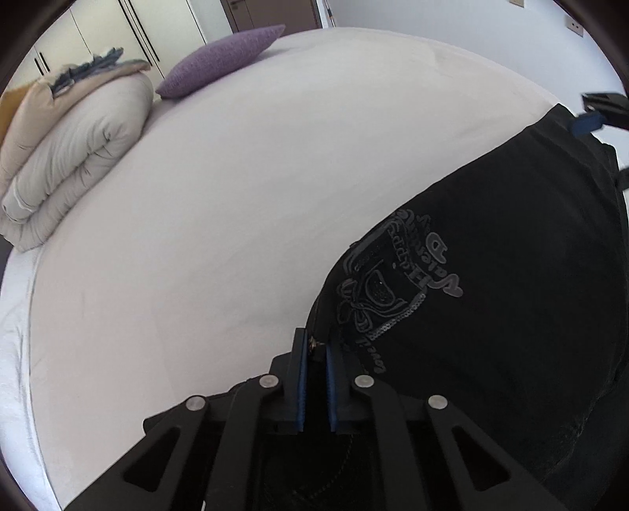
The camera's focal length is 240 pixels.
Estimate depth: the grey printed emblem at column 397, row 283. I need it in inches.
6.0 in.
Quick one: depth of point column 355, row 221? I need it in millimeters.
208 mm.
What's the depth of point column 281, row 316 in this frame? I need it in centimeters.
18.2 cm.
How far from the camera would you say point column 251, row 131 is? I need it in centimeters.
31.5 cm.
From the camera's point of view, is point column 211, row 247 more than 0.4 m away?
No.
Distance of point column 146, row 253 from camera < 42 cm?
Yes.
